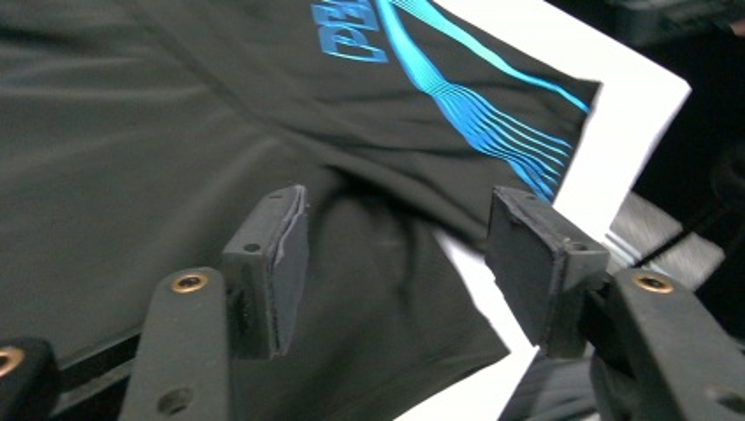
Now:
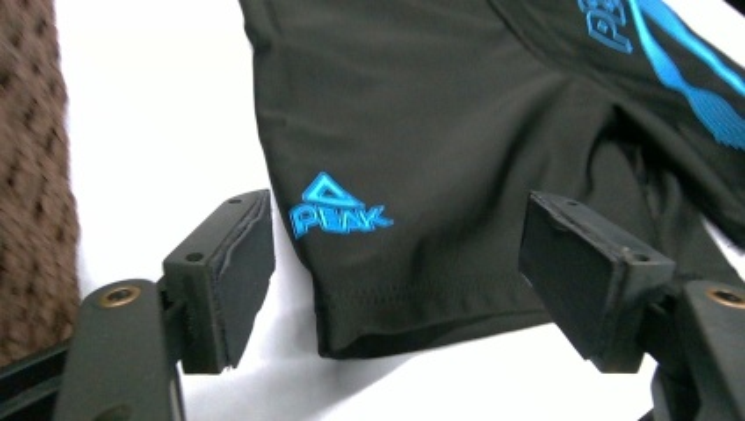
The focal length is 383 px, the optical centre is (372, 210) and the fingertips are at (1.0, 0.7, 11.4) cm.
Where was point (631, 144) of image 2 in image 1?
[372, 196]
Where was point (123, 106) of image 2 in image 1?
out of view
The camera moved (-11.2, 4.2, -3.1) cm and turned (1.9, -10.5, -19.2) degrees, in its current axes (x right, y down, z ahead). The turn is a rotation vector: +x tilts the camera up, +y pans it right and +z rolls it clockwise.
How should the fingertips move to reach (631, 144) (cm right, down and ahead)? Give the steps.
Match in image 1: (372, 196)
Lens distortion: small
Corrected for the turn = (372, 196) rotated by (-1.9, 10.5, 19.2) degrees = (444, 221)
Parallax in x = 444 - 631 = -187 px
Pixels from centre = 444 - 372 = 72 px
Depth = (focal length × move right - pixels from centre × move ahead) / parallax = (383 × (-11.2) - 72 × (-3.1)) / (-187) = (-4289.6 - (-223.2)) / (-187) = -4066.4 / (-187) = 21.7 cm
Right of the camera ≈ 14.8 cm
Down from the camera ≈ -3.8 cm
Offset = (right, down, depth) - fingertips = (14.8, -3.8, 21.7) - (1.0, 0.7, 11.4) = (13.8, -4.5, 10.3) cm
Between the fingers? no
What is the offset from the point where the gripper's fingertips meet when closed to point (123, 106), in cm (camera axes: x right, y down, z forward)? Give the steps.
Match in image 1: out of view, so can't triangulate
Estimated depth ≈ 15.1 cm
Right of the camera = (x - centre x) × depth / focal length = (123 - 372) × 15.1 / 383 = -9.8 cm
Down from the camera = (y - centre y) × depth / focal length = (106 - 210) × 15.1 / 383 = -4.1 cm
Offset = (right, down, depth) - fingertips = (-9.8, -4.1, 15.1) - (1.0, 0.7, 11.4) = (-10.8, -4.8, 3.7) cm
Between the fingers? no
